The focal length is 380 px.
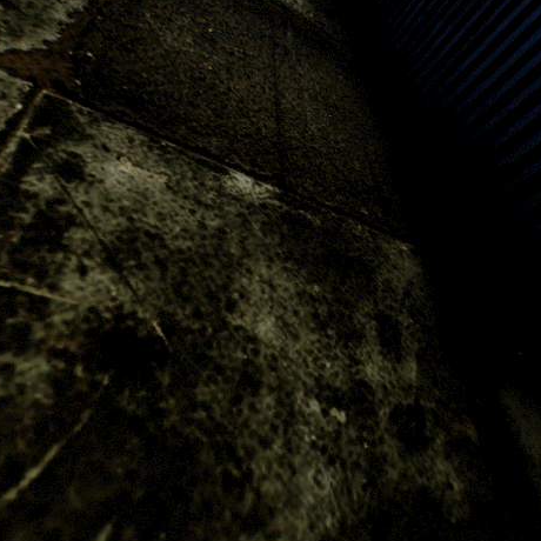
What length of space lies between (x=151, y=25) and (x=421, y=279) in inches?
157

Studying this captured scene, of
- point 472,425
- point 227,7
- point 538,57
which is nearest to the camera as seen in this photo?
point 472,425

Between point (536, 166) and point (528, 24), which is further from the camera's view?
point (528, 24)

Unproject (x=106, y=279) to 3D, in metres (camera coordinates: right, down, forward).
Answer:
(-0.99, 0.05, 2.16)

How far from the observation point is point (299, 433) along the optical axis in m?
2.32

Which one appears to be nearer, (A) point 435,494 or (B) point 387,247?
(A) point 435,494

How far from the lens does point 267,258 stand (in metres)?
3.02

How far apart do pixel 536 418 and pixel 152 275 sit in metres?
3.80

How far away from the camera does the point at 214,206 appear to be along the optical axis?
119 inches

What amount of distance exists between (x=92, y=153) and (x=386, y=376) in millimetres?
2774

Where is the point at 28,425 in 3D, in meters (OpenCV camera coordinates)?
(-1.09, 0.70, 1.58)

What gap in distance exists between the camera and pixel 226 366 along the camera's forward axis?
2291 mm

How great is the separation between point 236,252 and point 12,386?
5.58ft

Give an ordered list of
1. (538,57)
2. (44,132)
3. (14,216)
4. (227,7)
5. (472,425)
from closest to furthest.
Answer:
(14,216)
(44,132)
(472,425)
(538,57)
(227,7)

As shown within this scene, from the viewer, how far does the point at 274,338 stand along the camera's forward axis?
8.58ft

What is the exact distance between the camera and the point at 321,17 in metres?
7.64

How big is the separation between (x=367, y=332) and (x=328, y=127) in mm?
2951

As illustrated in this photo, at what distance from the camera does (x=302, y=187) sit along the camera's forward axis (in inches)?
152

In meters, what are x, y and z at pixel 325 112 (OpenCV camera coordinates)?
(0.71, -2.11, 5.18)

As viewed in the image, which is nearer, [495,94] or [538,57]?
[538,57]

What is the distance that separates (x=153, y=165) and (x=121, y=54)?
1.44 metres

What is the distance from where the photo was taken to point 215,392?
2.16m

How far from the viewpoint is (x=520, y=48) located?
14.4 feet
